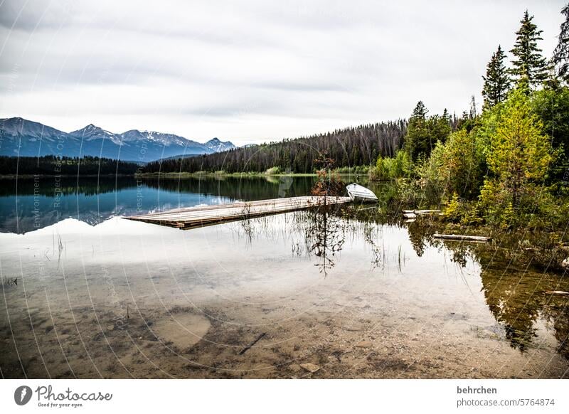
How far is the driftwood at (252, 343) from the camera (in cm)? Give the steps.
Opposite edges: (239, 354), (265, 332)
Actual size ~ 41.1 cm
Apparent size = sqrt((265 - 239)**2 + (354 - 332)**2) = 34 px
Focal length ~ 370 px
Depth = focal length * actual size / apparent size = 370 * 41.1 / 34 = 447.3 cm
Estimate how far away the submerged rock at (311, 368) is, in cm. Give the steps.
Opposite edges: (300, 364), (318, 370)
Actual size ~ 19.8 cm
Apparent size = sqrt((318 - 300)**2 + (370 - 364)**2) = 19 px
Depth = focal length * actual size / apparent size = 370 * 19.8 / 19 = 385.6 cm
